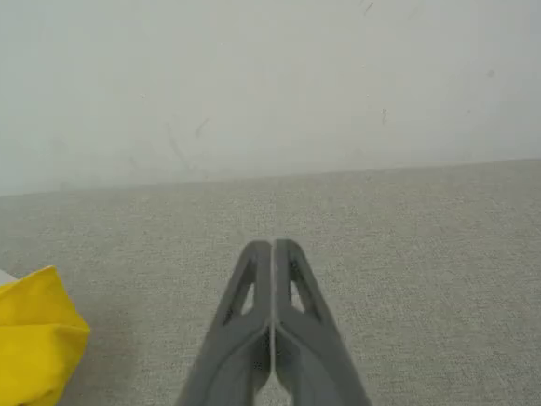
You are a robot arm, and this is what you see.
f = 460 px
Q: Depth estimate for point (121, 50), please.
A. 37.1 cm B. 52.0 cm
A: B
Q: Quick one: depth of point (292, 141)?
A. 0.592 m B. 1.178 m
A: A
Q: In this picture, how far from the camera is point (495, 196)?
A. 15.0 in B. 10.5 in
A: A
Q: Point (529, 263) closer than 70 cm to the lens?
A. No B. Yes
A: B
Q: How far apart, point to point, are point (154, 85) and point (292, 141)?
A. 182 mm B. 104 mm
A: A
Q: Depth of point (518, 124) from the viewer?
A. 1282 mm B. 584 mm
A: B
